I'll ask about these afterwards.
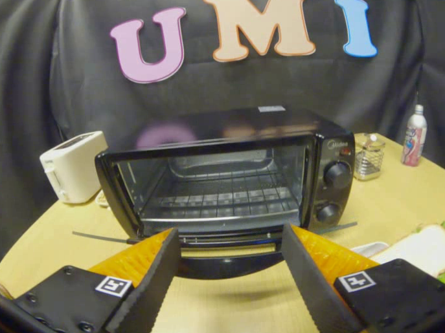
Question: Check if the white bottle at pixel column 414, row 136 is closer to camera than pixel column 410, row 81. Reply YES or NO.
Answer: YES

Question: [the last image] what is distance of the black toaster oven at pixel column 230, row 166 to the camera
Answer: 48.6 cm

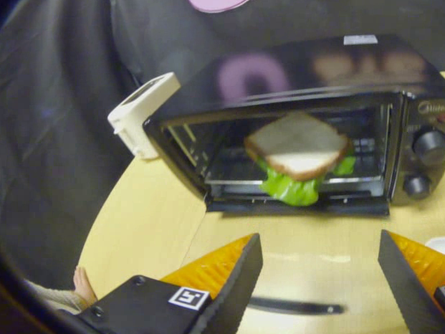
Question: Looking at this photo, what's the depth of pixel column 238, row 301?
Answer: 9.8 cm

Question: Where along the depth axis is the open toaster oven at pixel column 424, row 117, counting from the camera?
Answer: 13.5 cm

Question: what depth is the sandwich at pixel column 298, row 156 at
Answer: 25.6 cm

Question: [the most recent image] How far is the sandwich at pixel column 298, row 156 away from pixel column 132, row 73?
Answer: 86.3 cm

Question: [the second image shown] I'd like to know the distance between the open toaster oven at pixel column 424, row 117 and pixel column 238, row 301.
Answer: 20.5 cm

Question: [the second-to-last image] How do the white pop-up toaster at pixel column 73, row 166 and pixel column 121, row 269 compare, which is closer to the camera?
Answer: pixel column 121, row 269

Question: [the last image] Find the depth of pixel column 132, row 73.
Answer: 85.1 cm

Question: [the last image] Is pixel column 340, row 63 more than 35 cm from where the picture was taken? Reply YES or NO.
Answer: NO

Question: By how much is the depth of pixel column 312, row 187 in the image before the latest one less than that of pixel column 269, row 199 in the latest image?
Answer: 5.7 cm

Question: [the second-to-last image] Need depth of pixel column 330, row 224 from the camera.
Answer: 28.2 cm

